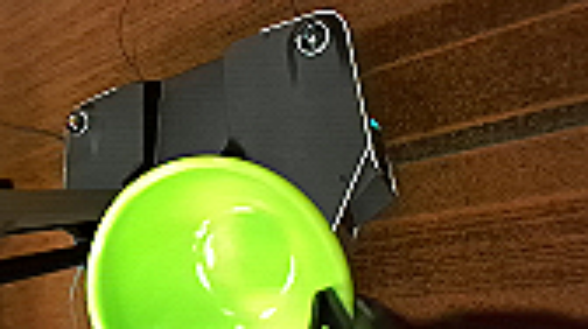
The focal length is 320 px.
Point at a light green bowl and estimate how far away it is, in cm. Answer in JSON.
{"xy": [218, 253], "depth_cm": 16.3}
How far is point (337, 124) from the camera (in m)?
0.454
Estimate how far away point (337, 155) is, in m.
0.445
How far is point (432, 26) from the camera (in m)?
0.686
